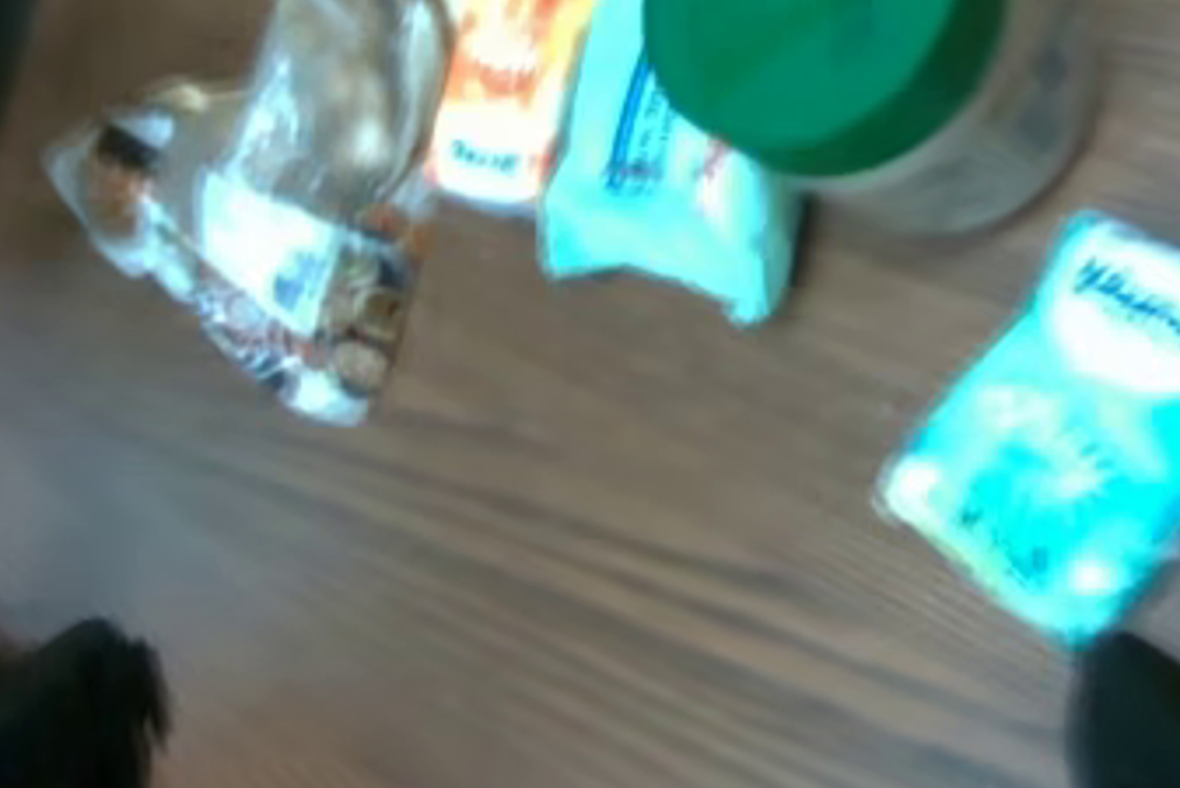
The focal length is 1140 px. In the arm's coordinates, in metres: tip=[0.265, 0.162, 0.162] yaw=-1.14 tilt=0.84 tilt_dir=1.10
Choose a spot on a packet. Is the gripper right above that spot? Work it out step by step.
Packet: at (1132, 390)
Spot straight below the gripper: (1085, 582)
Error right in the picture ≈ 0.012 m
Error up in the picture ≈ 0.035 m
Picture right, in the arm's axes = (cos(yaw), sin(yaw)) = (cos(-1.14), sin(-1.14)) = (0.418, -0.909)
Picture up, in the arm's axes = (-sin(yaw), cos(yaw)) = (0.909, 0.418)
Move = error right × picture right + error up × picture up = 0.012 × (0.418, -0.909) + 0.035 × (0.909, 0.418) = (0.037, 0.004) m
New position = tip + move = (0.265, 0.162) + (0.037, 0.004) = (0.302, 0.166) m
Distance to move = √(0.037² + 0.004²) = 0.037 m
Lined up (within 0.02 m)? 0.037 ≥ 0.02, so no
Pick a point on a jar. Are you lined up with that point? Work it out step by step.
Jar: at (863, 47)
Spot straight below the gripper: (1085, 582)
Error right in the picture ≈ -0.016 m
Error up in the picture ≈ 0.091 m
Picture right, in the arm's axes = (cos(yaw), sin(yaw)) = (cos(-1.14), sin(-1.14)) = (0.418, -0.909)
Picture up, in the arm's axes = (-sin(yaw), cos(yaw)) = (0.909, 0.418)
Move = error right × picture right + error up × picture up = -0.016 × (0.418, -0.909) + 0.091 × (0.909, 0.418) = (0.076, 0.053) m
New position = tip + move = (0.265, 0.162) + (0.076, 0.053) = (0.341, 0.215) m
Distance to move = √(0.076² + 0.053²) = 0.093 m
Lined up (within 0.02 m)? 0.093 ≥ 0.02, so no
